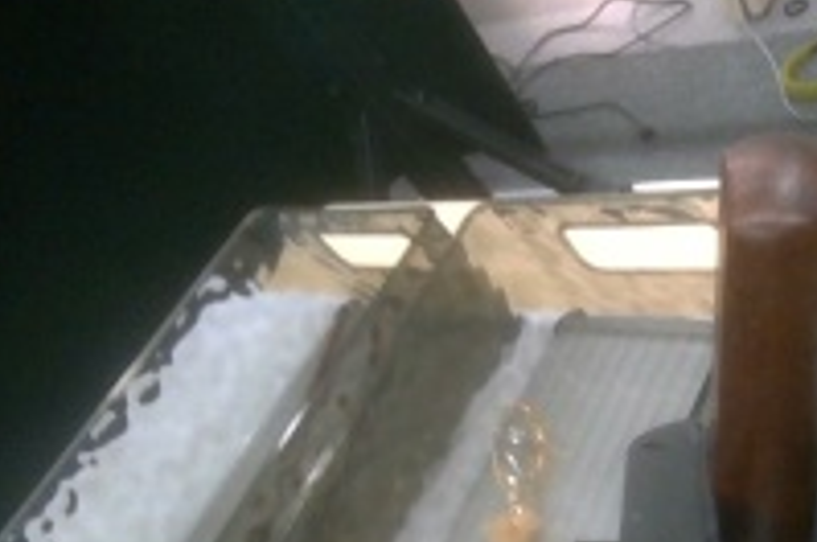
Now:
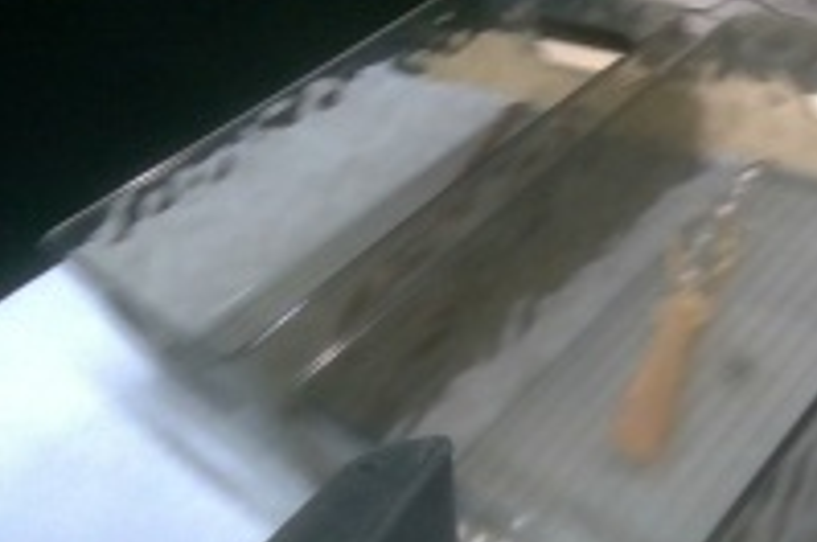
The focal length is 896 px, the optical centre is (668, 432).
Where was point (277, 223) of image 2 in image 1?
[147, 520]
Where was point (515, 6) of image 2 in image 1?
[298, 233]
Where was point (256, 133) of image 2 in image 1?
[91, 456]
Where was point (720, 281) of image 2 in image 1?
[544, 475]
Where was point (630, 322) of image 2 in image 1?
[475, 539]
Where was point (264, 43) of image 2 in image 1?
[169, 228]
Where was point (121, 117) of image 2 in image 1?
[61, 349]
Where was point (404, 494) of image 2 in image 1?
on the gripper
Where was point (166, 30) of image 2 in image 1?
[73, 255]
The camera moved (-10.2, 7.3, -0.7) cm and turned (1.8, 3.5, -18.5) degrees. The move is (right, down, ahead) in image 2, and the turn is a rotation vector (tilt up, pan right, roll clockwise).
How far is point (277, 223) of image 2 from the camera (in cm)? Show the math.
Match in image 1: (147, 520)
Lens distortion: small
With the camera's turn undone = (147, 520) rotated by (-1.8, -3.5, 18.5) degrees = (66, 366)
Disparity in x = 66 - 277 = -211 px
Pixels from centre = 66 - 668 = -602 px
Depth = (focal length · move right - pixels from centre · move ahead) / disparity = (896 · (-10.2) - (-602) · (-0.7)) / (-211) = (-9139.2 - 421.4) / (-211) = -9560.6 / (-211) = 45.3 cm
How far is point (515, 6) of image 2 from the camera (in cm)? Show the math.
Match in image 1: (298, 233)
Lens distortion: small
With the camera's turn undone = (298, 233) rotated by (-1.8, -3.5, 18.5) degrees = (317, 140)
Disparity in x = 317 - 515 = -198 px
Pixels from centre = 317 - 668 = -351 px
Depth = (focal length · move right - pixels from centre · move ahead) / disparity = (896 · (-10.2) - (-351) · (-0.7)) / (-198) = (-9139.2 - 245.7) / (-198) = -9384.9 / (-198) = 47.4 cm
